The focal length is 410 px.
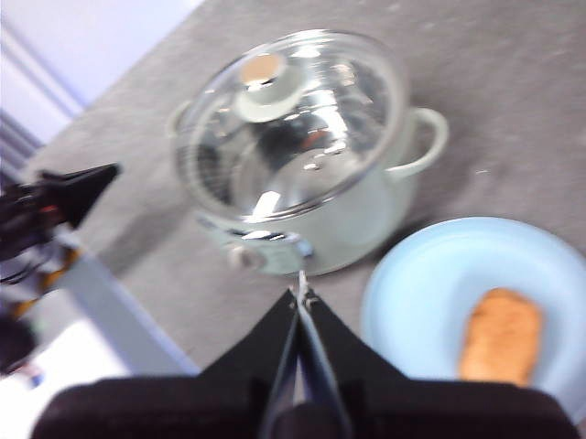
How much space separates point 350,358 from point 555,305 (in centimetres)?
35.2

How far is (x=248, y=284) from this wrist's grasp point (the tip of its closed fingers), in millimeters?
352

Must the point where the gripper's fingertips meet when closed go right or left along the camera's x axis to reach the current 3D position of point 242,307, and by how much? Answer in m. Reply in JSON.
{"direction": "left", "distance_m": 0.065}

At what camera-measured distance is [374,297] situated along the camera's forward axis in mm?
405

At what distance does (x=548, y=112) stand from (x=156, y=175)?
0.527m

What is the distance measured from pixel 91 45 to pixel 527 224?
1.317 meters

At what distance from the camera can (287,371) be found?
9.9 cm

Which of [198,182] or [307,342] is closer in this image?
[307,342]

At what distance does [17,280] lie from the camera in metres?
0.491

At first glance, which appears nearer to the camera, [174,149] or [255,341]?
[255,341]

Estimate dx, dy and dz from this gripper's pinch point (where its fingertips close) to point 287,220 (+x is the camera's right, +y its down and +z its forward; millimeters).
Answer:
(-10, -24, 213)

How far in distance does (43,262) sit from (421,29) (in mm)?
599

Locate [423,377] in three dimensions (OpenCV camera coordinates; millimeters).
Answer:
(109, 141, 367)

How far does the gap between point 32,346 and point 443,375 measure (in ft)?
1.733

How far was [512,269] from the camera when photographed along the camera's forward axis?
0.390m

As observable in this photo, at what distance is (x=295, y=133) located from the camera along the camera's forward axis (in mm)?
502

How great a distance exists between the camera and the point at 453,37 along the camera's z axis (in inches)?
22.84

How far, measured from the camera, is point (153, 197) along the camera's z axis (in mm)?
603

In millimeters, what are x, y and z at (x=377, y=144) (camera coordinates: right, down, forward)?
(66, -64, 353)

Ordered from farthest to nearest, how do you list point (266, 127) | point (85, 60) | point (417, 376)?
point (85, 60) > point (266, 127) > point (417, 376)

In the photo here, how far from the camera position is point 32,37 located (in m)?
1.162

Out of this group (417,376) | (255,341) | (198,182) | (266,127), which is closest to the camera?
(255,341)

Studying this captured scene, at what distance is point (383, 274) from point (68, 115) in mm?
1309

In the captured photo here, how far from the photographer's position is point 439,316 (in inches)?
15.34

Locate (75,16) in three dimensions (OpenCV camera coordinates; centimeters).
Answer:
(-64.8, -58.2, 119.3)

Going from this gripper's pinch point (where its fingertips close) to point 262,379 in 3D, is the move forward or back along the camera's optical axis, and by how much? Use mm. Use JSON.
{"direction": "back", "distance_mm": 59}
